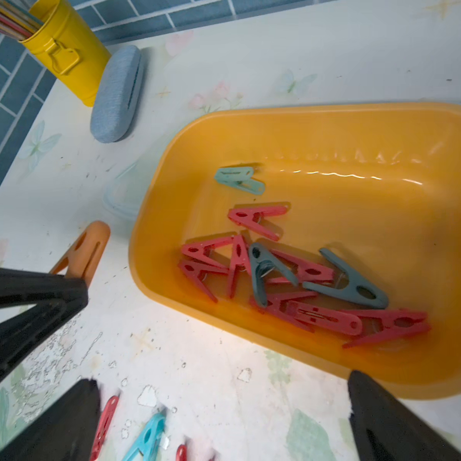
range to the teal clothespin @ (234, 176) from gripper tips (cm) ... 20.3
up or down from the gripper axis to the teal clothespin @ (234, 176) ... up
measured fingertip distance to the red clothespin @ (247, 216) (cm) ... 17.5
